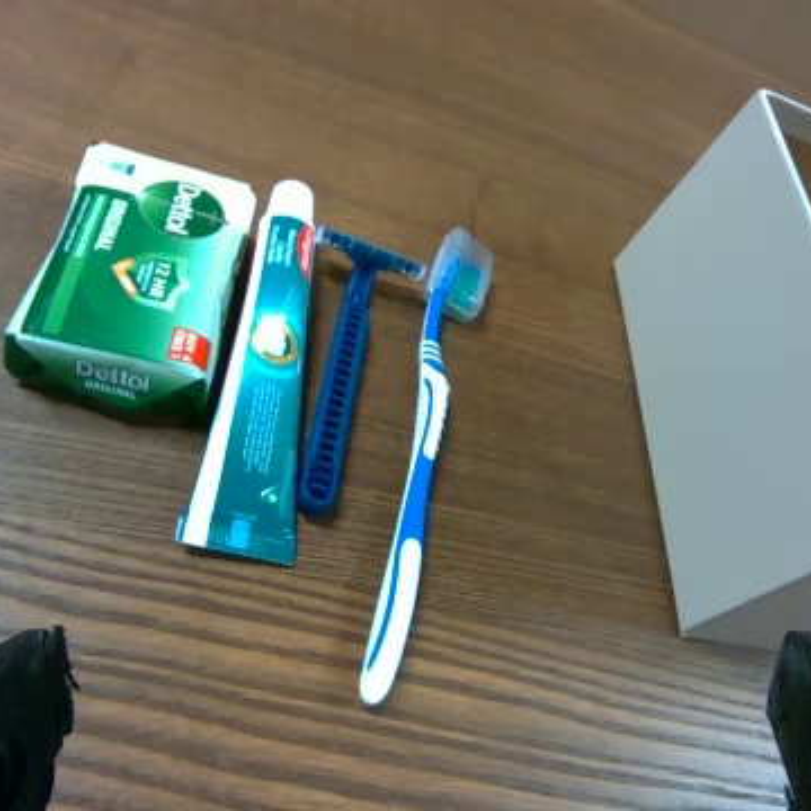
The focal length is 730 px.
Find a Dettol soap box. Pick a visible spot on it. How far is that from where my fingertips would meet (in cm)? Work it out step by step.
Where the fingertips would meet: at (418, 666), depth ~ 9.5 cm
Dettol soap box: at (116, 327), depth ~ 20.5 cm
Ahead = object depth - fingertip depth = 20.5 - 9.5 = 11.0 cm
Right of the fingertips ~ -8.6 cm
Down from the fingertips ~ -5.6 cm
Distance = sqrt(ahead**2 + right**2 + down**2) = sqrt(11.0**2 + (-8.6)**2 + (-5.6)**2) = 15.0 cm
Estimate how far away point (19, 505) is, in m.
0.20
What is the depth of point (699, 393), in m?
0.28
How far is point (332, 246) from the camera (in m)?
0.27
